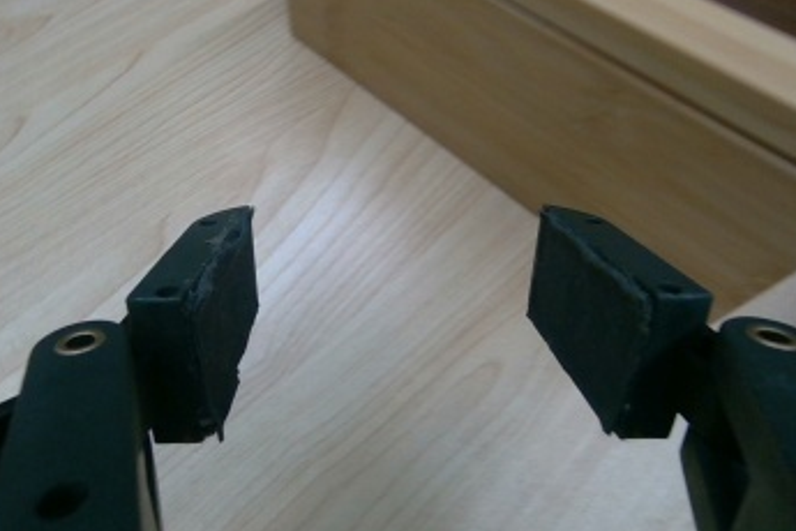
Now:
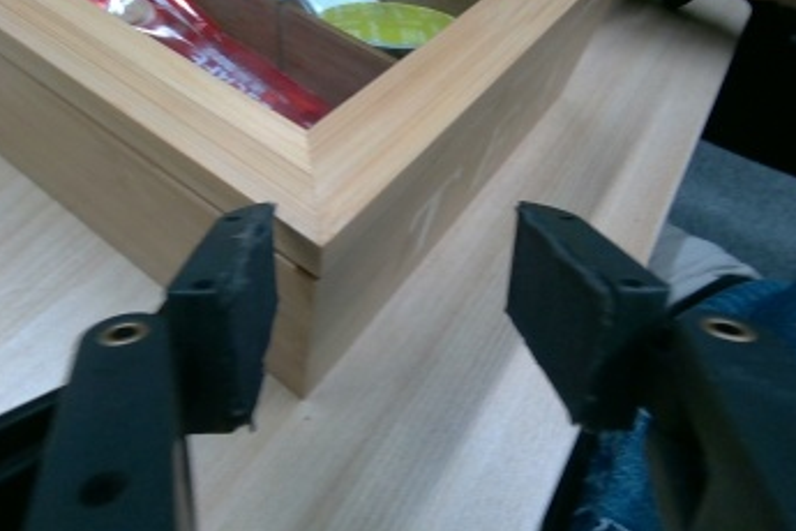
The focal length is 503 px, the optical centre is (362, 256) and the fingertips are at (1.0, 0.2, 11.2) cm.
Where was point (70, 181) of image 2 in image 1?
[482, 117]
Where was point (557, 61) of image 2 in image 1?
out of view
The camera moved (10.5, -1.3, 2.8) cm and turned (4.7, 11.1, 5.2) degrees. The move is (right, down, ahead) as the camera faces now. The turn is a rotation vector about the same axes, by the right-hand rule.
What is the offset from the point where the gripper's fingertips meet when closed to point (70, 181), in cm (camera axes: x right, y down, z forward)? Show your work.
Same point in image 1: (482, 117)
Lens distortion: small
Corrected for the turn = (482, 117) rotated by (-4.7, -11.1, -5.2) degrees = (371, 158)
Disparity in x = 371 - 70 = 301 px
Pixels from centre = 371 - 362 = 9 px
Depth = (focal length * move right - pixels from centre * move ahead) / disparity = (503 * 10.5 - 9 * 2.8) / 301 = (5281.5 - 25.2) / 301 = 5256.3 / 301 = 17.5 cm
Right of the camera = (x - centre x) * depth / focal length = (70 - 362) * 17.5 / 503 = -10.2 cm
Down from the camera = (y - centre y) * depth / focal length = (181 - 256) * 17.5 / 503 = -2.6 cm
From the fingertips = (right, down, depth) - fingertips = (-10.2, -2.6, 17.5) - (1.0, 0.2, 11.2) = (-11.2, -2.8, 6.3) cm
If I closed now, would that point be between the fingertips? no
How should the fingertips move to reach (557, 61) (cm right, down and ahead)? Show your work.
Same point in image 1: out of view, so can't triangulate
Depth: about 21.1 cm
Right of the camera = (x - centre x) * depth / focal length = (557 - 362) * 21.1 / 503 = 8.2 cm
Down from the camera = (y - centre y) * depth / focal length = (61 - 256) * 21.1 / 503 = -8.2 cm
From the fingertips = (right, down, depth) - fingertips = (8.2, -8.2, 21.1) - (1.0, 0.2, 11.2) = (7.2, -8.4, 9.9) cm
If I closed now, would that point be between the fingertips? no
